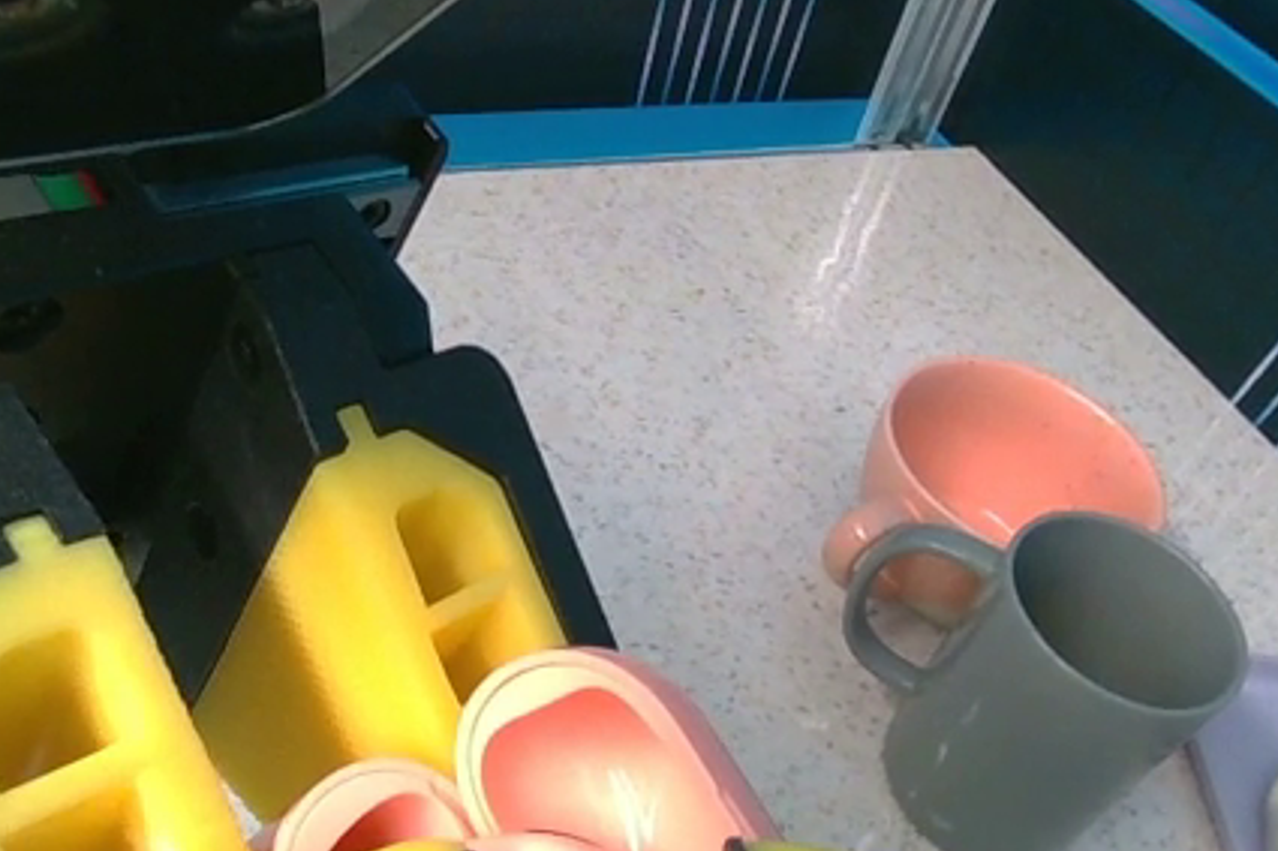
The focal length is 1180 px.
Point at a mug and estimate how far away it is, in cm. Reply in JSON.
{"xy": [1059, 687], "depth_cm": 35.5}
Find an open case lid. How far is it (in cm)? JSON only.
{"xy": [608, 768], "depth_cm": 10.0}
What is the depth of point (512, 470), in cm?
11.8
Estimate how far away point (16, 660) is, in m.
0.08
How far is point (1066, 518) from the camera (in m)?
0.39
